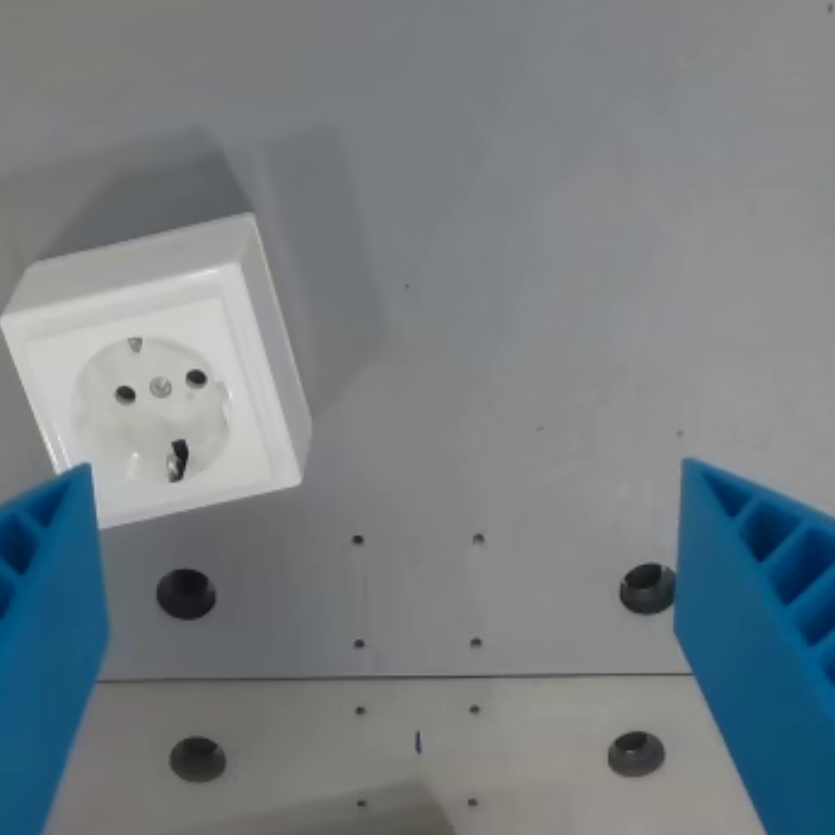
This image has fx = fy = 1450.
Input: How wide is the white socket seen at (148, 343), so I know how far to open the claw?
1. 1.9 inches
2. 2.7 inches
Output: 2
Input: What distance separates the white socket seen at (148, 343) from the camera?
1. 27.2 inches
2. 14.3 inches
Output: 2
